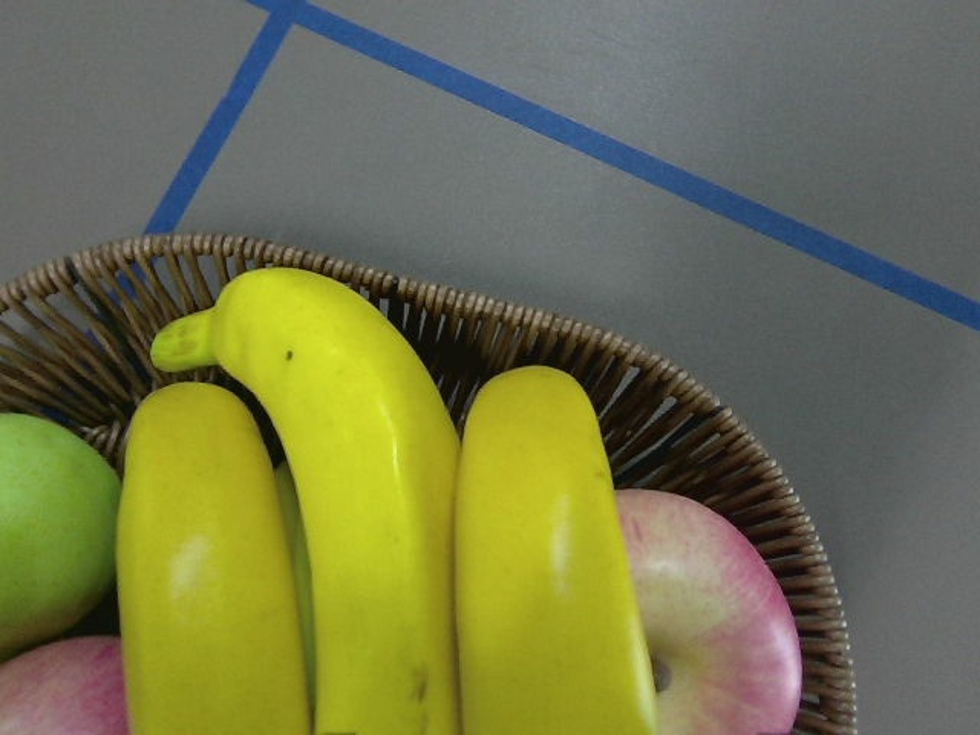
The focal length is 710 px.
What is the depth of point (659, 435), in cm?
22.9
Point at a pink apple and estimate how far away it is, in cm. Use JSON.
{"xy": [723, 642], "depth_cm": 17.1}
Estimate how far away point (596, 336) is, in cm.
21.8
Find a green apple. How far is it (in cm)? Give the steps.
Pixel: (58, 489)
Edges: (60, 426), (60, 633)
Apparent size = 633 − 426 = 207 px
Physical size ≈ 5.8 cm
Depth = focal length × physical size ÷ apparent size = 710 × 5.8 ÷ 207 = 19.9 cm
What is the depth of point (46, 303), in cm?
22.5
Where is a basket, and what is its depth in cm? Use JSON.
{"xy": [80, 317], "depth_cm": 23.6}
